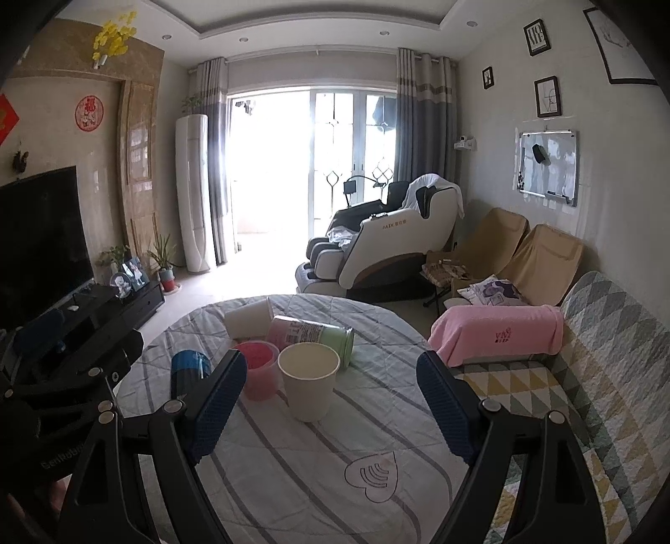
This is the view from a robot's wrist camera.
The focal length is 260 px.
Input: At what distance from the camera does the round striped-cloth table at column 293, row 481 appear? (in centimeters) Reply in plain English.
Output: Around 22 centimeters.
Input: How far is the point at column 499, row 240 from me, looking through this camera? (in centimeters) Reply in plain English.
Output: Around 157 centimeters.
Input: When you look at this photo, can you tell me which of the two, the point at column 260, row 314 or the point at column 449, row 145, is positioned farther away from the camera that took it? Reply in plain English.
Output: The point at column 449, row 145 is deeper.
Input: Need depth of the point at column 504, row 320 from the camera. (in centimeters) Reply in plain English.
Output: It's about 79 centimeters away.
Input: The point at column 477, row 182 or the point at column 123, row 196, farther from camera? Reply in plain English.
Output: the point at column 477, row 182
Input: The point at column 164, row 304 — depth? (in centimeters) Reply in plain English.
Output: That's 192 centimeters.
